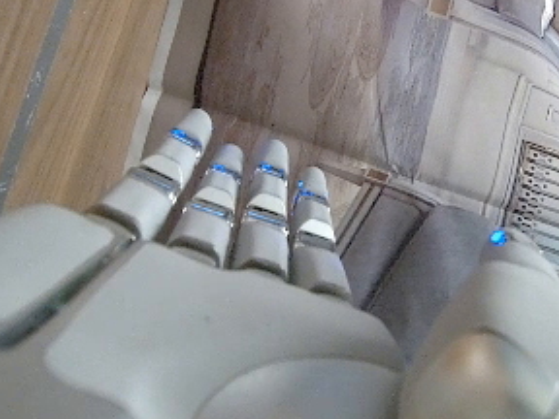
point (412, 119) distance from lens (meters):
0.42
range to point (66, 179) (meters):
0.35
spatial distance point (41, 59) to point (412, 119) (meters):
0.32
line length point (381, 134) to point (431, 92) (meters):
0.07
depth of point (41, 59) (meters):
0.26
spatial distance point (66, 179) to point (330, 154) (meters):
0.23
point (381, 134) range from camera (meters):
0.43
